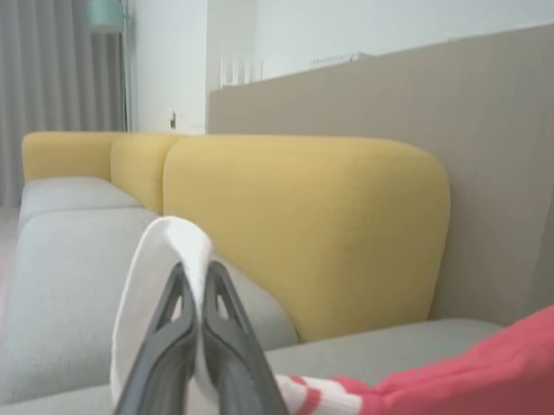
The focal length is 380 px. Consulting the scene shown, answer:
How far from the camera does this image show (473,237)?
884 millimetres

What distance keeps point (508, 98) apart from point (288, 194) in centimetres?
45.1

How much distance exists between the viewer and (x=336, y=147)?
835 millimetres

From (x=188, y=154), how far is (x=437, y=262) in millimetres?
891

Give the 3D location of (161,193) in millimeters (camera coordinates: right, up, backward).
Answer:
(-538, 69, -1715)

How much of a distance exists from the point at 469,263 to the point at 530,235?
0.128 m

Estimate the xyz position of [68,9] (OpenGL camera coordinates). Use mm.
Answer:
(-1865, 1819, -3194)

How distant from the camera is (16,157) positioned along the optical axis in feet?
10.113

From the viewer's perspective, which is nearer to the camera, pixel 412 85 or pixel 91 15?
pixel 412 85

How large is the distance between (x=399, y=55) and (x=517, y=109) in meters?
0.326

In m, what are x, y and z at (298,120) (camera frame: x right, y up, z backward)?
(0.069, 0.298, -1.359)

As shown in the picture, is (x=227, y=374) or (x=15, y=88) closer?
(x=227, y=374)

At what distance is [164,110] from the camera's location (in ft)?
8.270

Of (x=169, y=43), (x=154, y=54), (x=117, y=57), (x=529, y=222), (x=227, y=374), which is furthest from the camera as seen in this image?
(x=117, y=57)

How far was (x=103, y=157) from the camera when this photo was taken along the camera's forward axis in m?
2.658

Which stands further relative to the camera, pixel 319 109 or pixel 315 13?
pixel 315 13

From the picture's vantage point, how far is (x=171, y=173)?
153.1cm

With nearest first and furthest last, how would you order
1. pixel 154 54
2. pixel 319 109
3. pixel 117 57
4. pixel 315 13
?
pixel 319 109 < pixel 315 13 < pixel 154 54 < pixel 117 57

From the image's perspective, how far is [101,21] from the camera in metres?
2.859

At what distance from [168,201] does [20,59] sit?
2.642 meters

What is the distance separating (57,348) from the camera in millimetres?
539

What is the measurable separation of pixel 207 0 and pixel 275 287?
159.6cm

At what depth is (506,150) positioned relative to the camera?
833 mm
